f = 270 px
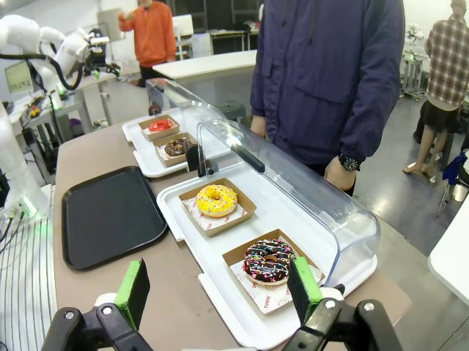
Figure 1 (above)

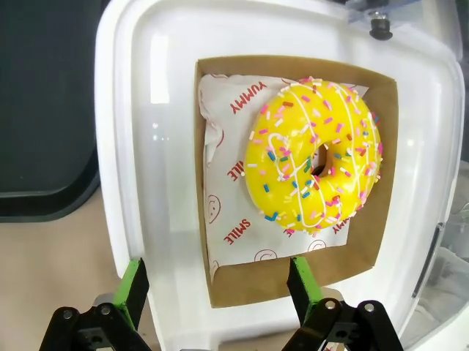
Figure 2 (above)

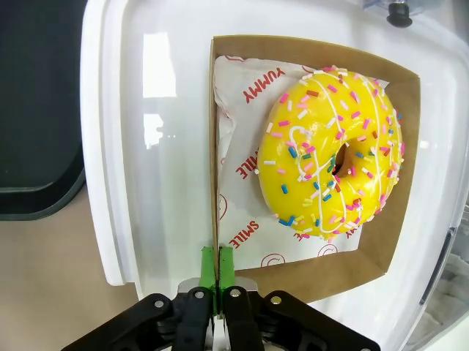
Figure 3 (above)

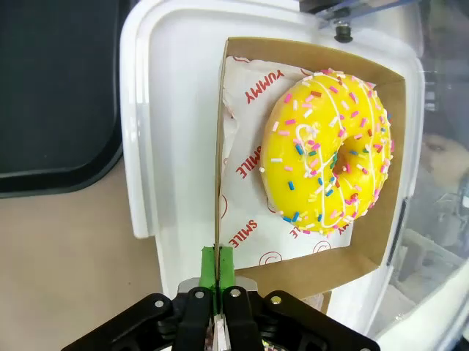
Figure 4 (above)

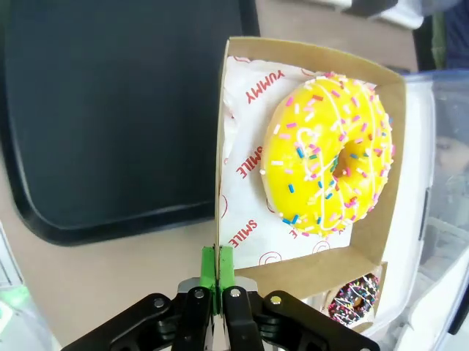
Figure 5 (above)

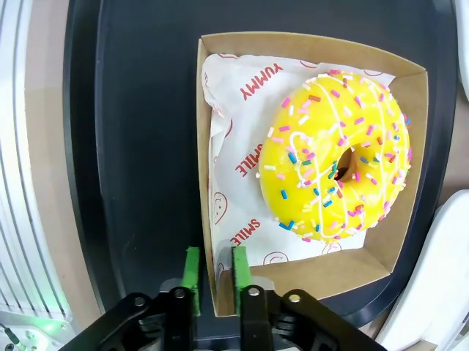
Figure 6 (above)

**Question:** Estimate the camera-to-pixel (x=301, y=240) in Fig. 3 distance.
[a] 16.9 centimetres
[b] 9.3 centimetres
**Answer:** [a]

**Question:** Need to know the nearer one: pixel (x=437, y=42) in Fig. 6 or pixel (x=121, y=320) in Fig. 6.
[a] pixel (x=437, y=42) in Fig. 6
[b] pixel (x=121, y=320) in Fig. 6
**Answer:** [b]

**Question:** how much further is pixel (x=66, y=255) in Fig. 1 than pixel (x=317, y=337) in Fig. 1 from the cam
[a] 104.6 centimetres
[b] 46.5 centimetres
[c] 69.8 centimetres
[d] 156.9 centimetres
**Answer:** [b]

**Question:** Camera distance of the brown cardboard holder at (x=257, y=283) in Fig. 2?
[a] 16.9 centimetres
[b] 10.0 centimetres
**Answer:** [a]

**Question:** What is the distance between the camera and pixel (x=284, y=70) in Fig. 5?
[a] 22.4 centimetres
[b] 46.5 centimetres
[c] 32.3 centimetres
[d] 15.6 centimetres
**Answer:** [d]

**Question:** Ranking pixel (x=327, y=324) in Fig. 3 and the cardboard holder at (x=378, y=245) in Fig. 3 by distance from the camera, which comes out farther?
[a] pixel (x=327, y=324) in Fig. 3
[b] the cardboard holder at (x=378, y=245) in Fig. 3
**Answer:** [b]

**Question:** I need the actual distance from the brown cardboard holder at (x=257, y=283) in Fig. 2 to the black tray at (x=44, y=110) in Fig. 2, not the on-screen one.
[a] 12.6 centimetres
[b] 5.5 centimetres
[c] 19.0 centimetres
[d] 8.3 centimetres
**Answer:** [c]

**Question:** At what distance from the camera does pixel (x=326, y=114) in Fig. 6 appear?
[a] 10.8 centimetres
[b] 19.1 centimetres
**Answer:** [a]

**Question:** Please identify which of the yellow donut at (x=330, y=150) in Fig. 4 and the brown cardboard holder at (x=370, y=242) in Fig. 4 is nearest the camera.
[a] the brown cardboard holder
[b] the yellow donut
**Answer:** [b]

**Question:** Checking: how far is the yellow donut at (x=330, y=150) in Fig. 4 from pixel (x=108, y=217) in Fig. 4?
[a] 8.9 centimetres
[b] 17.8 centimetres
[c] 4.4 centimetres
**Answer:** [b]

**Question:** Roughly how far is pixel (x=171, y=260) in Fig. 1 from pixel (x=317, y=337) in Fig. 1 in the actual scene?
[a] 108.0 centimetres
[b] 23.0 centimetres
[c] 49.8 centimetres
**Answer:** [c]

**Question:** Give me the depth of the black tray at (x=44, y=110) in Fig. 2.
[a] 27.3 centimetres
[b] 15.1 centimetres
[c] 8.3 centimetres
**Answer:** [b]

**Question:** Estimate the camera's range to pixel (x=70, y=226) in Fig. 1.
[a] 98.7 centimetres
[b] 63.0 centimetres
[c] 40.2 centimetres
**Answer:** [b]

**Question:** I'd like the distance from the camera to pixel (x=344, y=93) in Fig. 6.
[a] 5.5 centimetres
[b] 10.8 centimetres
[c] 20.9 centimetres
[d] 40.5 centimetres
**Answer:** [b]

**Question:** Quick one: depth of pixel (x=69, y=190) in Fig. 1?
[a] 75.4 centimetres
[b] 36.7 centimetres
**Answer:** [a]

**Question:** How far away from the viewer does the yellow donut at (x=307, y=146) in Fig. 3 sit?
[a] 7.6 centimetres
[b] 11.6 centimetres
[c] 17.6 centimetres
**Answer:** [b]

